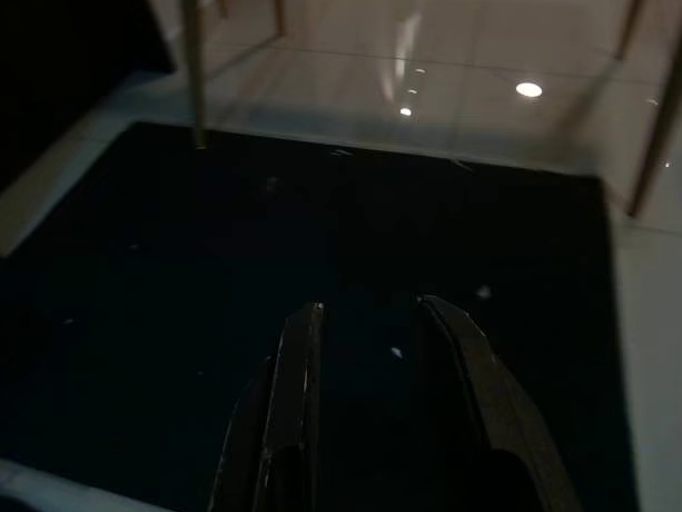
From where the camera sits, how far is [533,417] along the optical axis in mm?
73

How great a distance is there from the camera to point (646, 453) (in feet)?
2.40

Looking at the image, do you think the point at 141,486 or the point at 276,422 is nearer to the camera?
the point at 276,422

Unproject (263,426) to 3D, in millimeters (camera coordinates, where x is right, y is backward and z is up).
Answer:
(-12, -71, -27)

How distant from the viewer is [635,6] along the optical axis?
118.9 cm

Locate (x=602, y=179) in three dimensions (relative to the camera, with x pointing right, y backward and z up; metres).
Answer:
(0.612, -1.061, 0.178)

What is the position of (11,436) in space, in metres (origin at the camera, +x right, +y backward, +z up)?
(-0.598, -0.825, -0.328)

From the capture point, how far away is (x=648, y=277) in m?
0.91

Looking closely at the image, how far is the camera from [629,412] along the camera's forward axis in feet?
2.51

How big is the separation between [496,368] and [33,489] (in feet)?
3.17

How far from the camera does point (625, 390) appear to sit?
78.6 cm

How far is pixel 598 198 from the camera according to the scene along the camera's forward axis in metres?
1.02

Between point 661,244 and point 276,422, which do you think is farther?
point 661,244

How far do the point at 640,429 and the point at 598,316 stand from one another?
0.20 meters

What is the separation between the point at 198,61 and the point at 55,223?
0.52m

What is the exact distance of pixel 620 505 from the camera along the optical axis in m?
0.69

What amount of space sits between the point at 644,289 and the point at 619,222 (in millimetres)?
171

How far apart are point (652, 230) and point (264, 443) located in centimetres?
113.9

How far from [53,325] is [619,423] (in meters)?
1.07

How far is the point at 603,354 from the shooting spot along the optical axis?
2.679 feet
